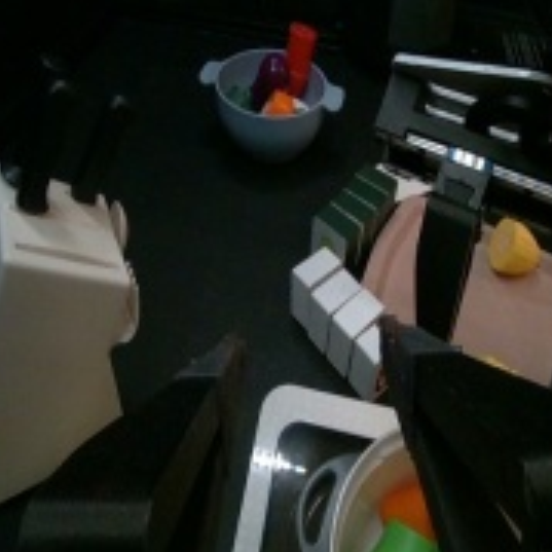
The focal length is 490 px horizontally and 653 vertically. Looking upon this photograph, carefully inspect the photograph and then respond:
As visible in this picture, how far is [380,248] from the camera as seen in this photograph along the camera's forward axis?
0.436 m

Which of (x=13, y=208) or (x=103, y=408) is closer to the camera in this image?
(x=13, y=208)

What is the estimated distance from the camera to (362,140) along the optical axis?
55.0 cm

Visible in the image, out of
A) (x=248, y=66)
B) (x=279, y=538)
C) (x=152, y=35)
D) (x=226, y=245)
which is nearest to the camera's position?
(x=279, y=538)

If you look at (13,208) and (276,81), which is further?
(276,81)

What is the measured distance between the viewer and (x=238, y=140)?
49.3 centimetres

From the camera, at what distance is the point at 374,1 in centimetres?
66.3

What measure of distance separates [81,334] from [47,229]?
1.74 inches

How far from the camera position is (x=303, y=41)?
50.7cm

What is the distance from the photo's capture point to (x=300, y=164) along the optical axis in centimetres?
51.5

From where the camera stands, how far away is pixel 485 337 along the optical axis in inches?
15.41

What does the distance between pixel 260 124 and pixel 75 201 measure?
0.224 metres

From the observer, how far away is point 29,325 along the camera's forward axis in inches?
9.60

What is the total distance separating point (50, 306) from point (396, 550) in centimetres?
18.8

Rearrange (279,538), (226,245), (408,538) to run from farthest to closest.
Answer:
(226,245), (279,538), (408,538)

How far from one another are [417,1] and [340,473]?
0.546 m

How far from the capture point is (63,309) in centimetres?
24.9

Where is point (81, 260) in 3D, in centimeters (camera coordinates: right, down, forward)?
(-9.8, -0.6, 25.0)

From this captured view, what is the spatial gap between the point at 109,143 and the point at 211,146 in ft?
0.836

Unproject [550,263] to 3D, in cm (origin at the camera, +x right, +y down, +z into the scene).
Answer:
(25.5, -0.9, 43.4)

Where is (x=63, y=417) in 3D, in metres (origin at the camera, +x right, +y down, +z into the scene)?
(-0.121, 0.061, 0.283)

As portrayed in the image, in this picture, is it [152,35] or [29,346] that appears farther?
[152,35]

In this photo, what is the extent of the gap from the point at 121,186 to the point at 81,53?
0.222m
